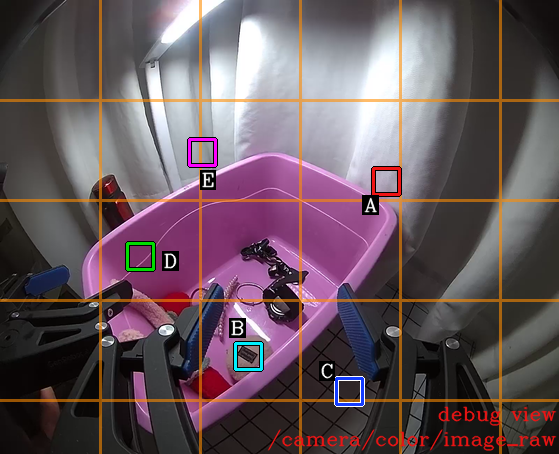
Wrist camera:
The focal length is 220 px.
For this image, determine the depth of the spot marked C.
~25.2 centimetres
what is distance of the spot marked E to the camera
~50.9 centimetres
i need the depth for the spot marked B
~25.4 centimetres
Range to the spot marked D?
~26.0 centimetres
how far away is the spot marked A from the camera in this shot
~23.9 centimetres
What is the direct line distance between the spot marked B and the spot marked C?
~16.5 centimetres
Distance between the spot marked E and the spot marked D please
~35.4 centimetres
